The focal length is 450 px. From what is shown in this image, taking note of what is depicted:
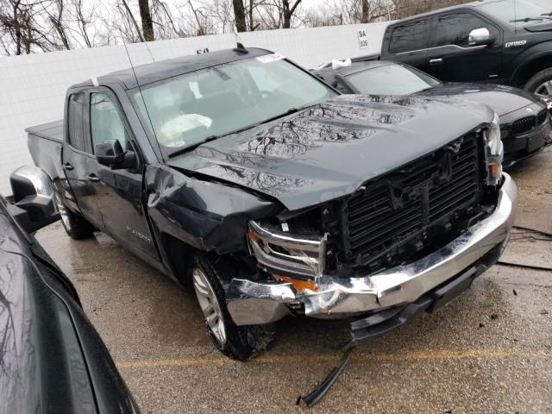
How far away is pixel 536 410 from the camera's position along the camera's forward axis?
85.6 inches

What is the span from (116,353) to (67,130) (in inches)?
95.5

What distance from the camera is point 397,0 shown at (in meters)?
24.7

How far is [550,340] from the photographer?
2609 mm

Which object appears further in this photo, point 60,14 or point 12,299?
point 60,14

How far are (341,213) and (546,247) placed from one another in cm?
232

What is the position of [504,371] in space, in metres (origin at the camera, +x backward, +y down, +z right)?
(-2.44, 0.89, 1.23)

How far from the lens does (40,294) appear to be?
1490mm

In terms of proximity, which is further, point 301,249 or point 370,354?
point 370,354

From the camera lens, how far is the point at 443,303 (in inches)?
94.4

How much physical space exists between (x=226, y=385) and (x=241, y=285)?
76cm

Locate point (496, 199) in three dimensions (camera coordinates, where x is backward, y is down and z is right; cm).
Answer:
(-279, -5, 136)

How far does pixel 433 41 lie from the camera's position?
7.43m

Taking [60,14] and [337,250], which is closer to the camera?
[337,250]

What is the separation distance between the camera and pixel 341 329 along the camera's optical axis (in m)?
3.01

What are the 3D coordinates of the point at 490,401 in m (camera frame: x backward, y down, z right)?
(-2.27, 0.97, 1.07)

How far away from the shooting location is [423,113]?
8.91 ft

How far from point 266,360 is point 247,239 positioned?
1.01 m

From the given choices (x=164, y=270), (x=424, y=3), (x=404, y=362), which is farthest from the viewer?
(x=424, y=3)

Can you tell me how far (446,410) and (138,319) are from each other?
2481 millimetres

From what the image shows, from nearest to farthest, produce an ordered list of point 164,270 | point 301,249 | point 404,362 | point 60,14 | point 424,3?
1. point 301,249
2. point 404,362
3. point 164,270
4. point 60,14
5. point 424,3

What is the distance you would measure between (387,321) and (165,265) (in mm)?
1650

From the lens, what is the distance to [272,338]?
9.44 feet
